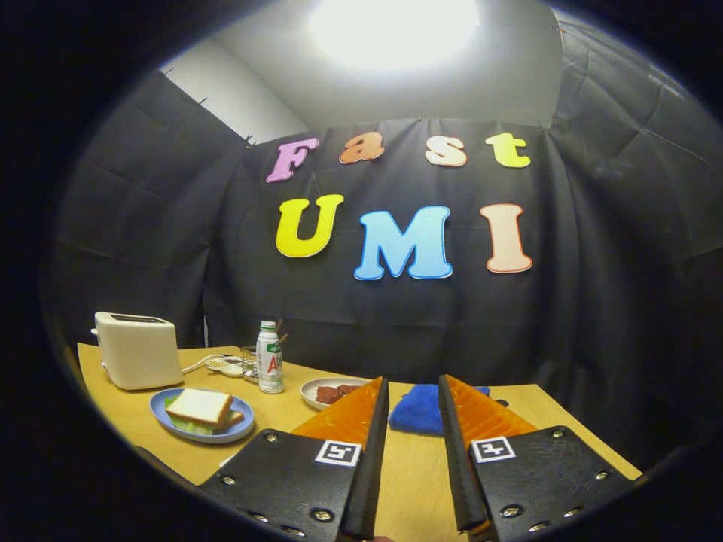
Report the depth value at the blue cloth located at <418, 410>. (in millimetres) About 356 mm.
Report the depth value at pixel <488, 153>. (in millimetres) About 880 mm.
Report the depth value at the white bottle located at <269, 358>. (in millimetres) About 528 mm.
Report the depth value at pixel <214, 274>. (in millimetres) About 1147 mm.
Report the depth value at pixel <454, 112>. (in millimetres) About 1758 mm.
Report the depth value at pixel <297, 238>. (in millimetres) About 1047 mm.
